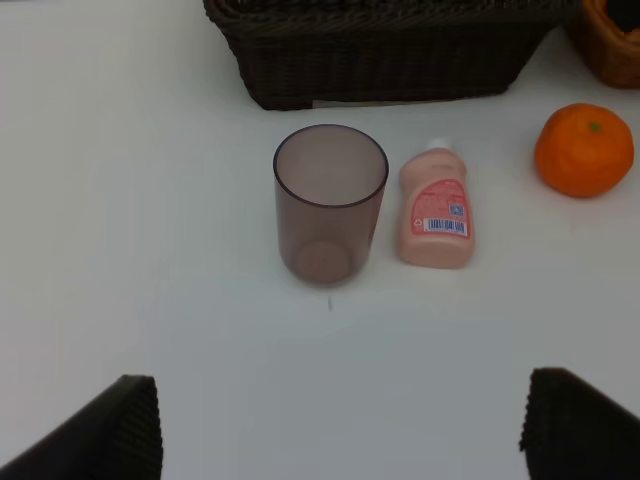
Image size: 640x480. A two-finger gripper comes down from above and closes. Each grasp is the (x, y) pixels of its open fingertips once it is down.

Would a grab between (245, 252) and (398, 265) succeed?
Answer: No

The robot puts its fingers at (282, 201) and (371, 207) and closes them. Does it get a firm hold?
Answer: No

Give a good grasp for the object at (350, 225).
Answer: [[256, 198], [397, 210]]

